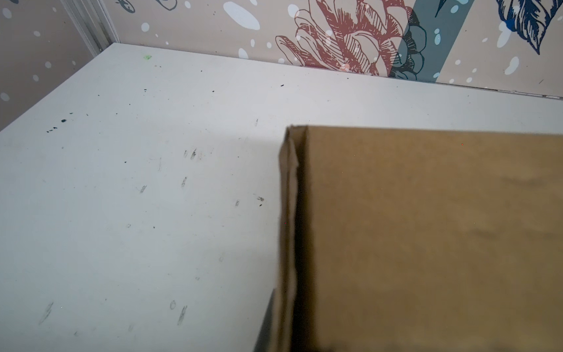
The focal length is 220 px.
- Under 0.9 metres from the camera, the spot at pixel (394, 63)?
= yes
- Please tell me the depth of the spot at pixel (162, 265) as seen from the camera. Report lengths in m. Leave out the unit.
= 0.193
- How far from the camera would you say the spot at pixel (213, 307) is, in m? Leave out the unit.
= 0.177
